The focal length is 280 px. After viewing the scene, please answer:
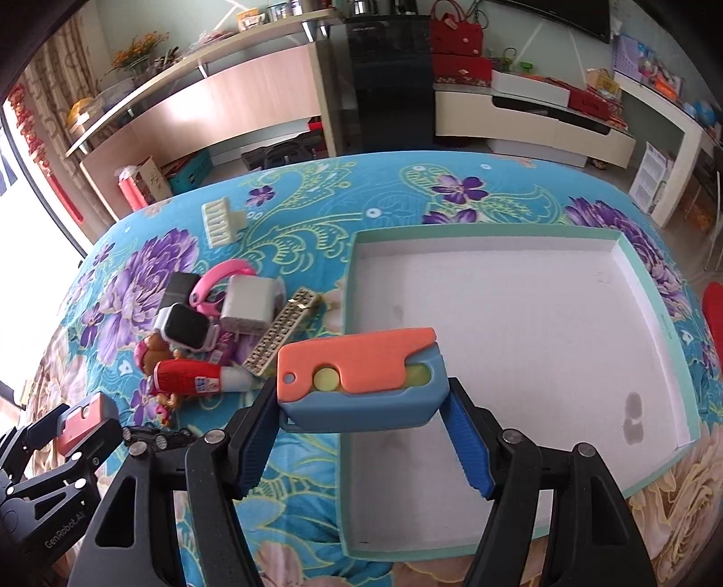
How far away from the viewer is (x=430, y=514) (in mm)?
130

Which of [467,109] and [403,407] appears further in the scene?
[467,109]

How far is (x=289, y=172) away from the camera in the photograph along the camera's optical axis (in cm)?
34.2

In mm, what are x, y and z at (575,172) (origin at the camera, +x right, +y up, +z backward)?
(334, 216, -293)

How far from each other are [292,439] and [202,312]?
128 millimetres

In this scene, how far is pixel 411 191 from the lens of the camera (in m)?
0.289

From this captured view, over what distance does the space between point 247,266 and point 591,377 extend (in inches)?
11.65

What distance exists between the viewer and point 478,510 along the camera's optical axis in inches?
4.92

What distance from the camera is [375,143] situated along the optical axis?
1.083 metres

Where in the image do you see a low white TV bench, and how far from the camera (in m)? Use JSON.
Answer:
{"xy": [543, 132], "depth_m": 0.919}

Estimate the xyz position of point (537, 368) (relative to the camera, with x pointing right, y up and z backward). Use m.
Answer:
(0.127, -0.042, -0.167)

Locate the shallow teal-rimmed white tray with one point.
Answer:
(646, 279)

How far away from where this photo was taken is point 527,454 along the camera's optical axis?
62mm

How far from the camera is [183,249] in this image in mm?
300

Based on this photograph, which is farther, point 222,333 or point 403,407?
point 222,333

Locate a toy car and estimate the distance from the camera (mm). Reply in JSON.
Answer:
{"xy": [155, 438], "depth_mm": 142}

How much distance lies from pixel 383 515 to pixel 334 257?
216 mm

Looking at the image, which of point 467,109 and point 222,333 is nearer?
point 222,333

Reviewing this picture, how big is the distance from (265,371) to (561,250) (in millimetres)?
291

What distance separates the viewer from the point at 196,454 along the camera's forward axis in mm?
62
